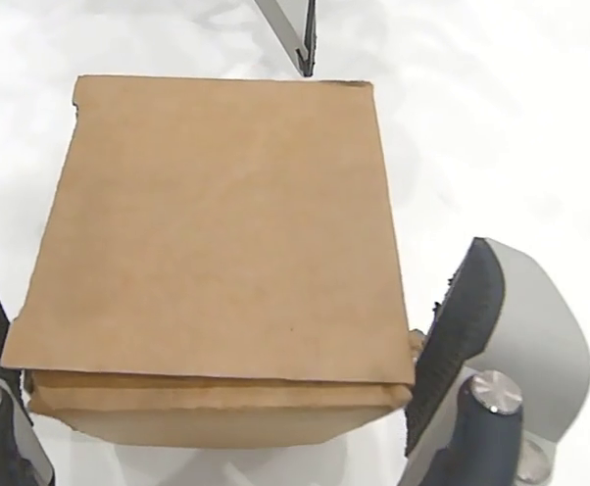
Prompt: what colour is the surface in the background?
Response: the surface in the background is white.

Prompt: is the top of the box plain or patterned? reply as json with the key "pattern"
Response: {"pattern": "plain"}

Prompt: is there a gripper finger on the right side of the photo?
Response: yes, there's a grey and black gripper finger on the right.

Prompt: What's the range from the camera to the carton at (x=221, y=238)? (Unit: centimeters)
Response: 10.2

